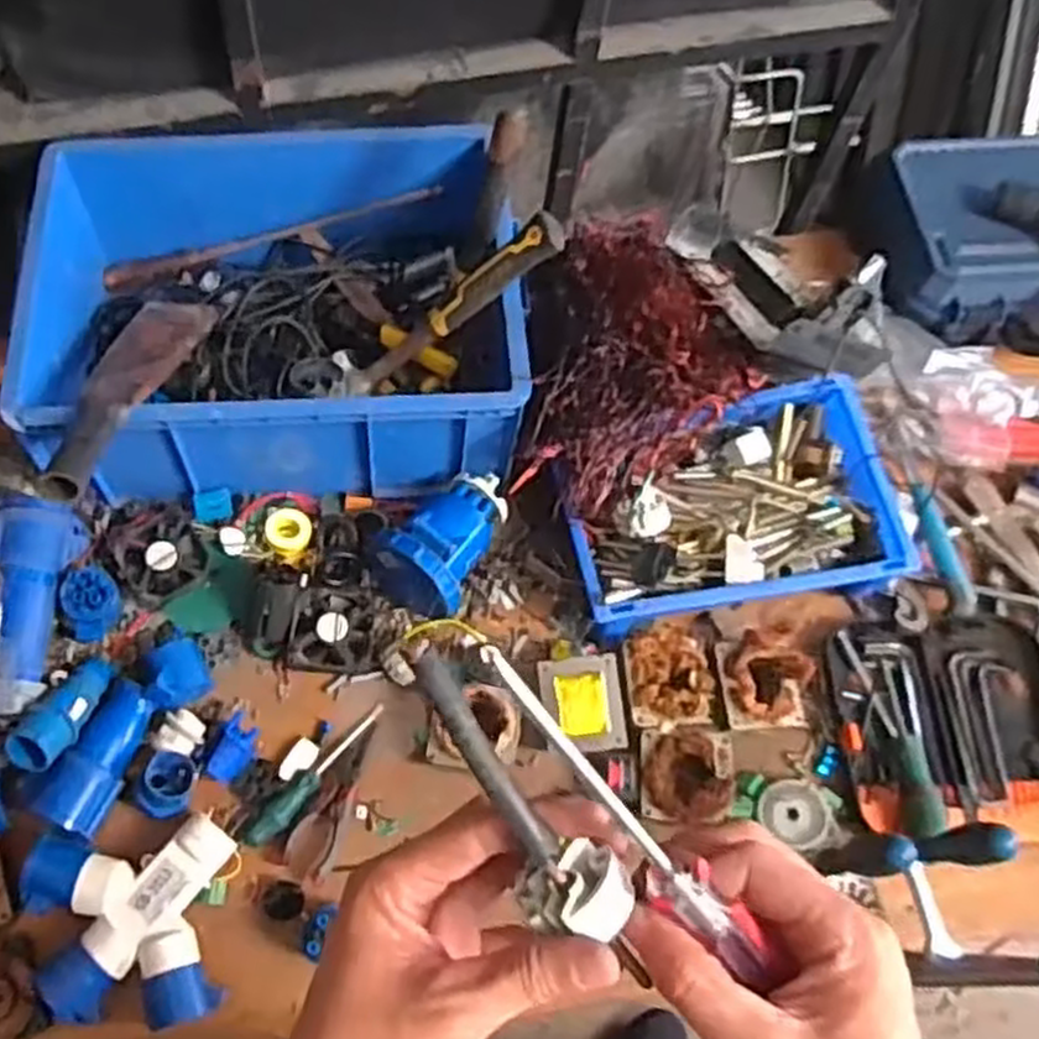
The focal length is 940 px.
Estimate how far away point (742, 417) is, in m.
0.888
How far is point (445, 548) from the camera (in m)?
0.869
